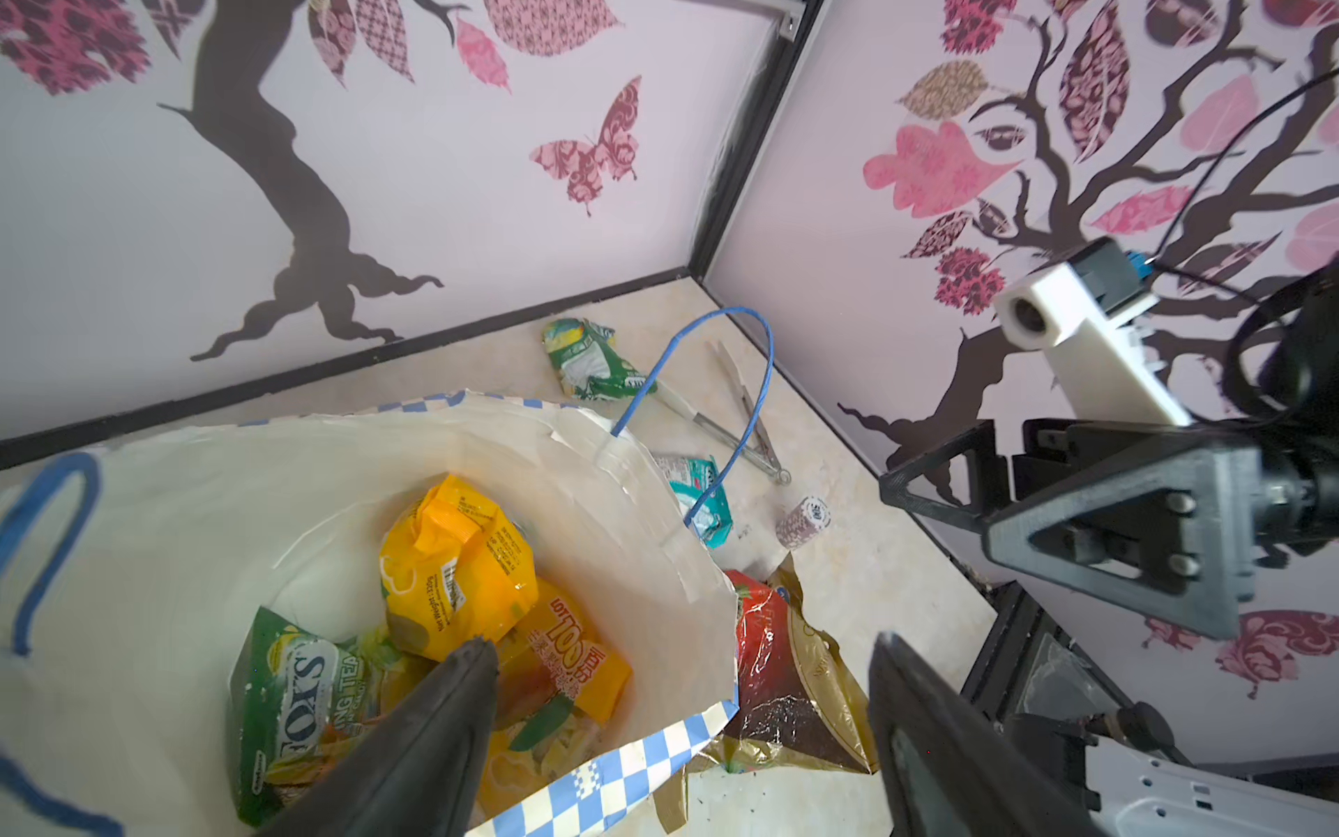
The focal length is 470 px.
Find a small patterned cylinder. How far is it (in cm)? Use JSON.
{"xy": [805, 515], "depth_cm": 57.9}
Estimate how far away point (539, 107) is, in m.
0.546
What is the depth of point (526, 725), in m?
0.371
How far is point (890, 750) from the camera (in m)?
0.086
